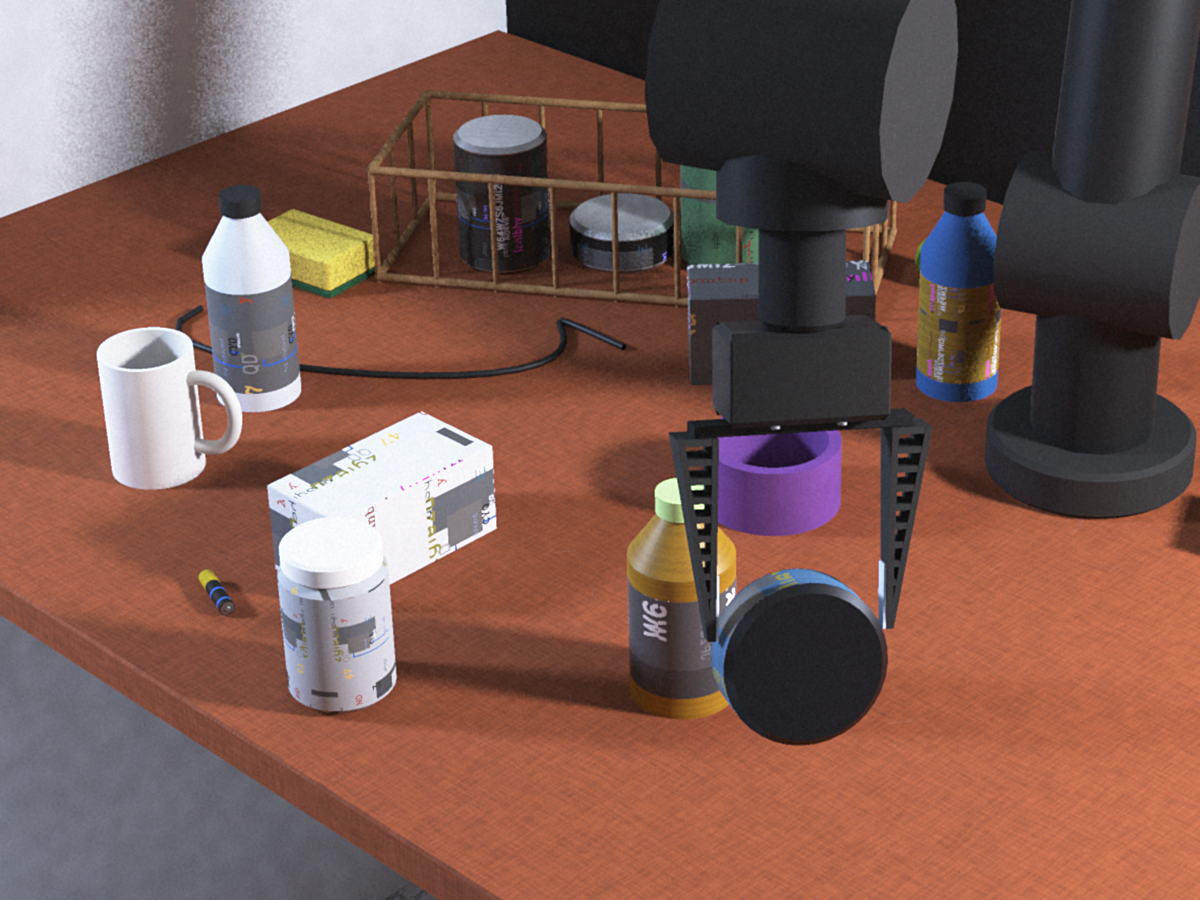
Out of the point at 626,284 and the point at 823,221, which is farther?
the point at 626,284

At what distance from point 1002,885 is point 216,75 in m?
1.217

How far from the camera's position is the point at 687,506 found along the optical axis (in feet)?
4.369

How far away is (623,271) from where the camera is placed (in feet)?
7.113

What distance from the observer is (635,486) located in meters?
1.882

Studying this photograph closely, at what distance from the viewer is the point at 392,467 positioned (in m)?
1.783

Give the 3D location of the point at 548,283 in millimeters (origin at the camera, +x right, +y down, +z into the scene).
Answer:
(-41, -132, 2161)

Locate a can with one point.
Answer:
(634, 233)

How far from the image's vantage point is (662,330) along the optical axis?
2085 millimetres

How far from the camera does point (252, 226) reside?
1.935 m

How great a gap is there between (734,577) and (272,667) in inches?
11.90

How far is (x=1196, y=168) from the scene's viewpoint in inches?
83.63

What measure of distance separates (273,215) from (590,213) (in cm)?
28.3

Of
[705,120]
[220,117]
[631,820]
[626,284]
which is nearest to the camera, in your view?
[705,120]

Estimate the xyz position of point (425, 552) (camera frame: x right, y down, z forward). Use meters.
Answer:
(-0.115, 0.068, 1.793)

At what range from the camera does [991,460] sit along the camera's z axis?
1867 millimetres

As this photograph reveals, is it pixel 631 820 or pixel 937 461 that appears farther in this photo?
pixel 937 461

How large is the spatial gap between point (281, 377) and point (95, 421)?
0.139m
